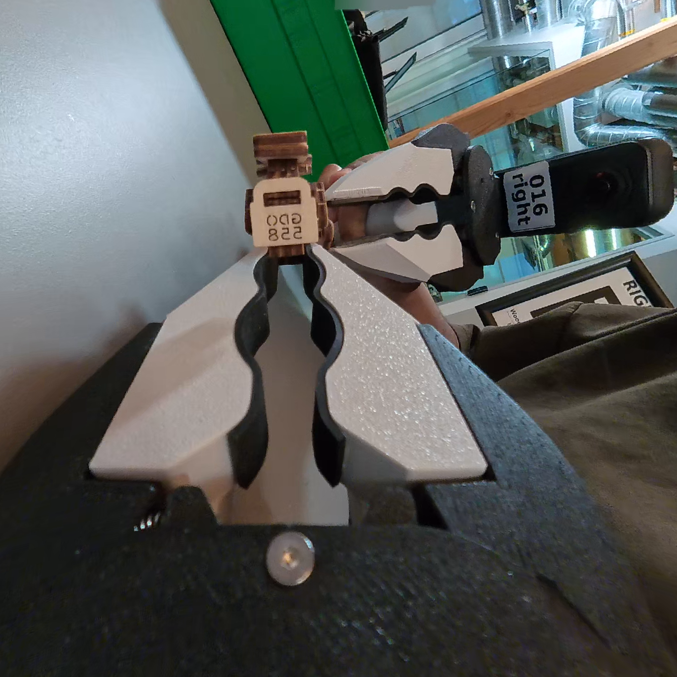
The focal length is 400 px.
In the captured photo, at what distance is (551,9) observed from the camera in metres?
3.94

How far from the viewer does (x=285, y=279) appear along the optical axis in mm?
296

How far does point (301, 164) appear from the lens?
11.1 centimetres

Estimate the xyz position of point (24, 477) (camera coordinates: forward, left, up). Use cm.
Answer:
(6.1, 5.0, -2.1)

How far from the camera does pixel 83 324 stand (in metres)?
0.11

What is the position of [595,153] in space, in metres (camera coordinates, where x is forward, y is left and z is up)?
(0.216, -0.133, 0.103)

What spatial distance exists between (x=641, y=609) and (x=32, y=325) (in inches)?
5.09

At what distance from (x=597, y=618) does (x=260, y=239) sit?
0.291 ft

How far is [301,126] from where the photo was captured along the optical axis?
0.37 meters

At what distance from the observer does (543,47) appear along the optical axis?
3.53 meters

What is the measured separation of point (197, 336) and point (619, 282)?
944mm

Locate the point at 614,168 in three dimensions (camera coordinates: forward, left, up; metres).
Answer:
(0.211, -0.138, 0.091)

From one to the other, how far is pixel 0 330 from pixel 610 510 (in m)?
0.32

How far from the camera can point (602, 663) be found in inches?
2.01

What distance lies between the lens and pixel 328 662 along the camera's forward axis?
0.156 ft

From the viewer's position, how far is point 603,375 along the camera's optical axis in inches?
14.40
